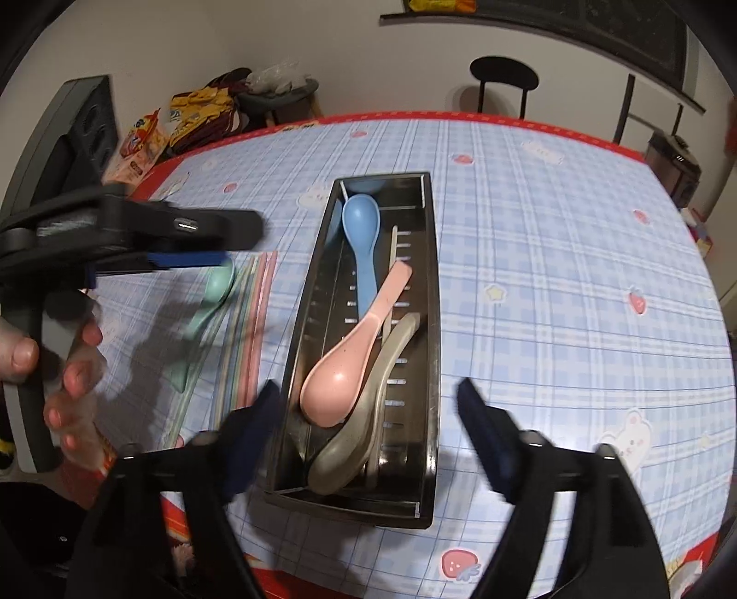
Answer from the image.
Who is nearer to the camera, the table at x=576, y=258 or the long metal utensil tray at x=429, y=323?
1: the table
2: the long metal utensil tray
2
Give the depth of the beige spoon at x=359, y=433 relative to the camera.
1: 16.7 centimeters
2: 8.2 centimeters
1
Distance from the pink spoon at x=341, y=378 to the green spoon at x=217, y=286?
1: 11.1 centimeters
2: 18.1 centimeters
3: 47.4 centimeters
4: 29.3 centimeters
2
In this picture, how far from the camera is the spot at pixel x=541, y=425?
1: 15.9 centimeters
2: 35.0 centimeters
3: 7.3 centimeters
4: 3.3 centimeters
1
